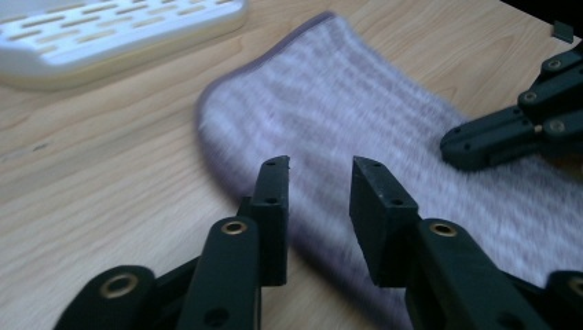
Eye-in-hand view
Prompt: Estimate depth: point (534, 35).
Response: 30.9 cm or so.

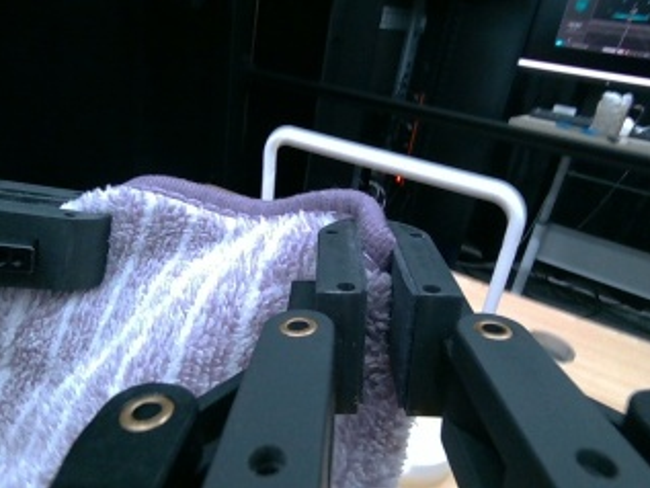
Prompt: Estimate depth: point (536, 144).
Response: 103.1 cm or so.

